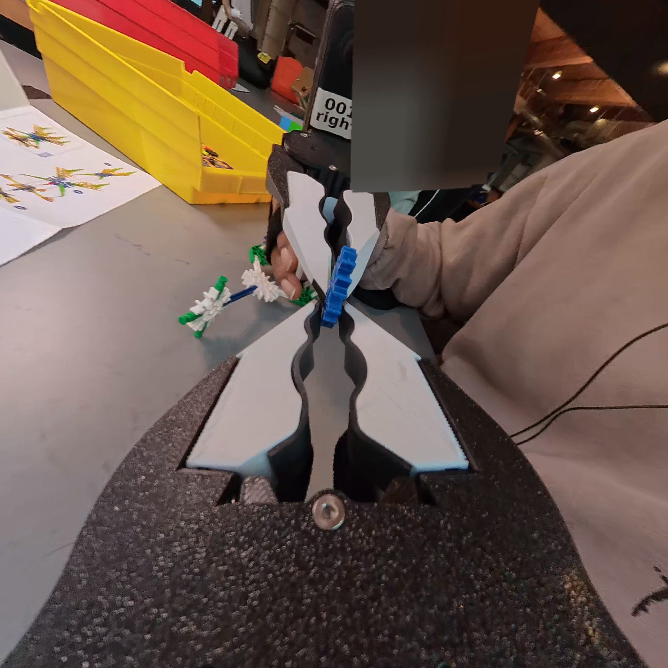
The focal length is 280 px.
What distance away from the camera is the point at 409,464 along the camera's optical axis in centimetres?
6.4

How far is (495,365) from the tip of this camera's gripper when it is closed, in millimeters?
207

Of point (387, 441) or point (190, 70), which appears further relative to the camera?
point (190, 70)

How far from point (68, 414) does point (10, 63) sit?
2.003 ft

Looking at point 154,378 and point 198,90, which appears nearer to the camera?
point 154,378

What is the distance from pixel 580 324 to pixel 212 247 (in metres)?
0.36

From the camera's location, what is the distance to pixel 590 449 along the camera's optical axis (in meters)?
0.19

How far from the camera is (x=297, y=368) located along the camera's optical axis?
3.66 inches

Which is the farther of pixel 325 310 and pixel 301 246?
pixel 301 246

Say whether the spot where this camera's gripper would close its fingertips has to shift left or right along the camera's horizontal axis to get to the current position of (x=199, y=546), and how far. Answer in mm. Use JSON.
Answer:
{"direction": "left", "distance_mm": 23}

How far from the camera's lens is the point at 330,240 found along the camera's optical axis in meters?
0.22

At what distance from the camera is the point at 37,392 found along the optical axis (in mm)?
144

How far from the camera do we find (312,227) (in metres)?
0.17

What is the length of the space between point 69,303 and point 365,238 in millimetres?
201

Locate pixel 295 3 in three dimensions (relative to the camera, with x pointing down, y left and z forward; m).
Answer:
(-5.131, 0.591, 4.348)

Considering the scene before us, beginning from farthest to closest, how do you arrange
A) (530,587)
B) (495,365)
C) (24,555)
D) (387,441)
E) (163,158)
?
(163,158) → (495,365) → (24,555) → (387,441) → (530,587)

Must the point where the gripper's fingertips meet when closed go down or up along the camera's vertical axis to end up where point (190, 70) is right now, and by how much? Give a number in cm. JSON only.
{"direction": "up", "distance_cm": 46.4}

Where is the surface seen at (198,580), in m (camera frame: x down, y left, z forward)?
(0.038, 0.021, 0.044)

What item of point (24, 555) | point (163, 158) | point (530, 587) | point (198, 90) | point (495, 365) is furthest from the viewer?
point (198, 90)

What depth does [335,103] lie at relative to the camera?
204 mm

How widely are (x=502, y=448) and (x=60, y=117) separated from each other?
0.58 metres

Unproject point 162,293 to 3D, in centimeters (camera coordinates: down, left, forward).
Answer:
(-3.3, 14.1, 23.1)

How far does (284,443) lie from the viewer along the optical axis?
0.07m

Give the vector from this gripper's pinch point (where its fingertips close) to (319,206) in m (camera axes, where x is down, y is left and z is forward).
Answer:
(-0.067, 0.009, 0.026)

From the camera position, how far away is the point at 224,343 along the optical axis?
223mm

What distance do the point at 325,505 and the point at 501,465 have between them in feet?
0.14

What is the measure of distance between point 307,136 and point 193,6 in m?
5.72
